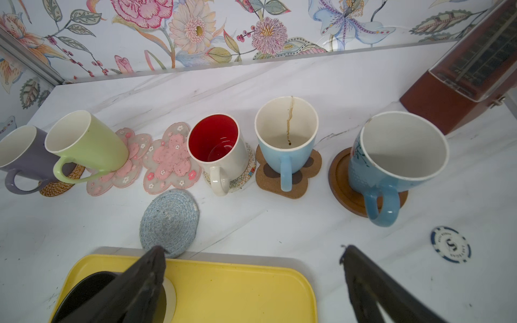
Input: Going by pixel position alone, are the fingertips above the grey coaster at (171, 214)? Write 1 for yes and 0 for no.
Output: 0.
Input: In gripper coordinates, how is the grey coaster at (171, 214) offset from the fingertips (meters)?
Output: Measured from the fingertips in the gripper's own frame, the grey coaster at (171, 214) lies 0.137 m left, 0.145 m down and 0.176 m forward.
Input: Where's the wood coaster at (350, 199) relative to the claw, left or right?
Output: Right.
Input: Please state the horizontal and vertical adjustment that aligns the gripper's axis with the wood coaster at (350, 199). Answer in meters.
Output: Aligning the claw with the wood coaster at (350, 199) in gripper coordinates takes 0.154 m right and 0.096 m down.
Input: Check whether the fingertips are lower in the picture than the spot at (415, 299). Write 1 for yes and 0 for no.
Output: 0.
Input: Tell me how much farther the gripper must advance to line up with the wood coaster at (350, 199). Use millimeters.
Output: Still 153 mm.
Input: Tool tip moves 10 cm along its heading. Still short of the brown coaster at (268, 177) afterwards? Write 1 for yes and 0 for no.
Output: 1
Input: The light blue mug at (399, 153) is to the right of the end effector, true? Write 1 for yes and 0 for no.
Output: 1
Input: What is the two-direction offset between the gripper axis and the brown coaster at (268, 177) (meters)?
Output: In the gripper frame, pointing the fingers straight at the brown coaster at (268, 177) calls for a shift of 0.032 m right and 0.091 m down.
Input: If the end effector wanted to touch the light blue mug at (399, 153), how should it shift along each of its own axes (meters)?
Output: Go 0.199 m right, 0.021 m down and 0.150 m forward.
